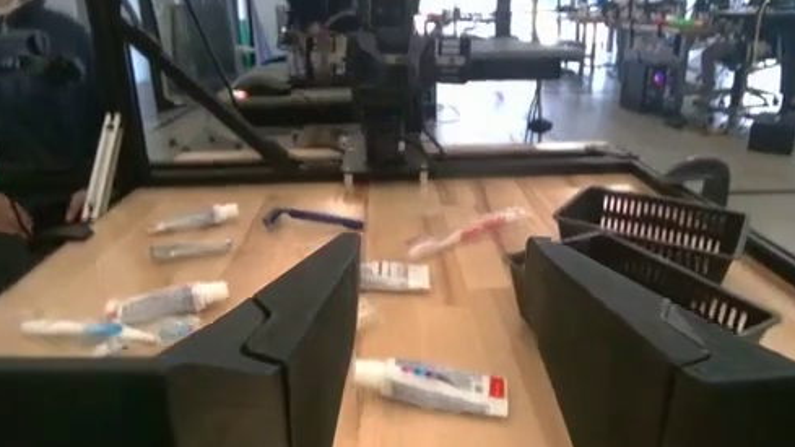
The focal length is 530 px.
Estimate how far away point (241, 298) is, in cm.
46.9
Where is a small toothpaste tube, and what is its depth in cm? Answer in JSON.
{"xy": [182, 299], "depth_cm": 44.2}
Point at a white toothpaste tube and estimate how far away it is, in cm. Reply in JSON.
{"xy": [431, 387], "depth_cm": 33.7}
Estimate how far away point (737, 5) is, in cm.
406.3
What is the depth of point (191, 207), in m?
0.679
